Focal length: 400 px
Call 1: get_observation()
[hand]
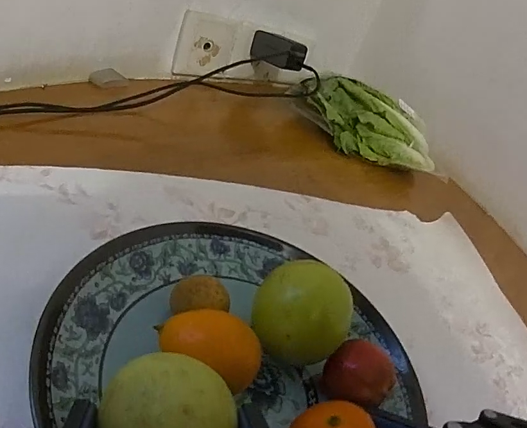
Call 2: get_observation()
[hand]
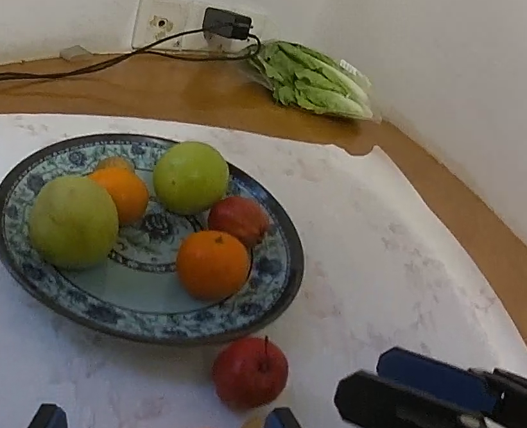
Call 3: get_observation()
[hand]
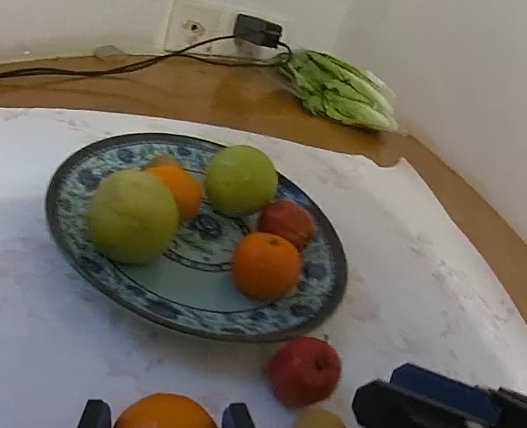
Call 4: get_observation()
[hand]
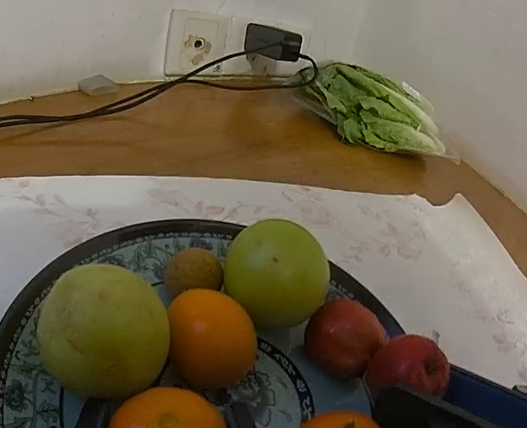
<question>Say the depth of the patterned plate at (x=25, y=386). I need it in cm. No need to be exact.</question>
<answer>10 centimeters</answer>
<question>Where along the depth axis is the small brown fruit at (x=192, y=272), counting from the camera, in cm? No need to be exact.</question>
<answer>15 centimeters</answer>
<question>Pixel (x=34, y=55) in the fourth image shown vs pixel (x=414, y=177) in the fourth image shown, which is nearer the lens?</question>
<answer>pixel (x=34, y=55) in the fourth image shown</answer>
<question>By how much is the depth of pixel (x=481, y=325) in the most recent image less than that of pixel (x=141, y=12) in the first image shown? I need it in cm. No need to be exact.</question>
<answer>16 centimeters</answer>
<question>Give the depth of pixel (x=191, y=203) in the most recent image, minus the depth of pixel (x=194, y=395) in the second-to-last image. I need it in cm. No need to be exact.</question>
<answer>9 centimeters</answer>
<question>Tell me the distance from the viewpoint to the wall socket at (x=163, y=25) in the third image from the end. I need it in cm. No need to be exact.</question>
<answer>53 centimeters</answer>
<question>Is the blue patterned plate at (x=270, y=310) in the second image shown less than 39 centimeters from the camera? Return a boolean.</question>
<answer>true</answer>
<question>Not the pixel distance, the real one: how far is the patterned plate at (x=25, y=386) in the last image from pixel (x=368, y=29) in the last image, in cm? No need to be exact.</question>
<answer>76 centimeters</answer>
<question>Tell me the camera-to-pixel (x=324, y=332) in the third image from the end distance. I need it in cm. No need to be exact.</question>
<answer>21 centimeters</answer>
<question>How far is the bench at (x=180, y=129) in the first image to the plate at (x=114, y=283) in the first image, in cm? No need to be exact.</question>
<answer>22 centimeters</answer>
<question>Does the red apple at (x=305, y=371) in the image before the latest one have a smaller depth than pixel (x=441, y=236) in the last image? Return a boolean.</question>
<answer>true</answer>
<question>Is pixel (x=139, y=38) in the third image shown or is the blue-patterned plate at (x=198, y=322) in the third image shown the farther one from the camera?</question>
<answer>pixel (x=139, y=38) in the third image shown</answer>
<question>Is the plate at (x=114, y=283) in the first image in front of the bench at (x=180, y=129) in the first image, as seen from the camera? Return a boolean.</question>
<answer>true</answer>
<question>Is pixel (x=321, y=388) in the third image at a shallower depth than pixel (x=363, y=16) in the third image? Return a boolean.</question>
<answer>true</answer>
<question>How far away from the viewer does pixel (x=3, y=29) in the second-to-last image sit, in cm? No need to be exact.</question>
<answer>35 centimeters</answer>
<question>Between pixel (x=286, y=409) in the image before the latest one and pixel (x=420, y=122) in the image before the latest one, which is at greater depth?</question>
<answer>pixel (x=420, y=122) in the image before the latest one</answer>
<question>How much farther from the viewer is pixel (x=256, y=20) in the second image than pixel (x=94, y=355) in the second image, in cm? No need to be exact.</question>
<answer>52 centimeters</answer>
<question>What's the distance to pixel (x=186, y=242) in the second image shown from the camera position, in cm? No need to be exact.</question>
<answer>18 centimeters</answer>
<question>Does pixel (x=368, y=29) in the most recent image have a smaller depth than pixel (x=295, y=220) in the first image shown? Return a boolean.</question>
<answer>false</answer>
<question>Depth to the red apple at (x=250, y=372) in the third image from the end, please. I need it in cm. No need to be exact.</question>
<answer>14 centimeters</answer>
